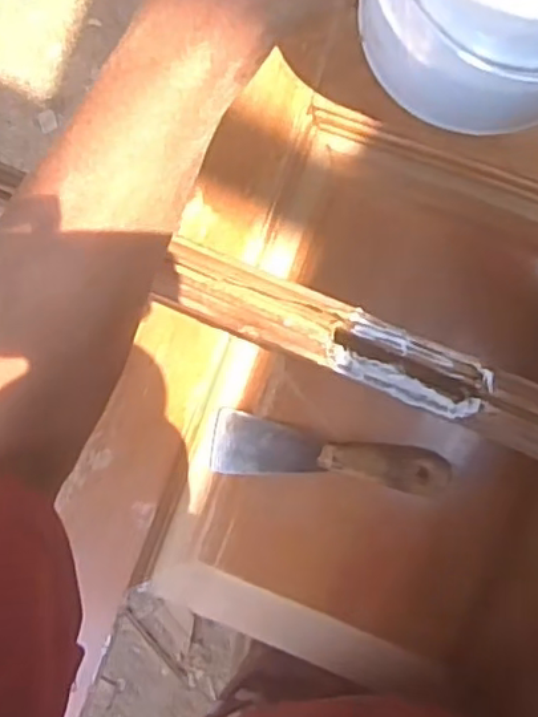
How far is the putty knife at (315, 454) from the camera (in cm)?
53.8
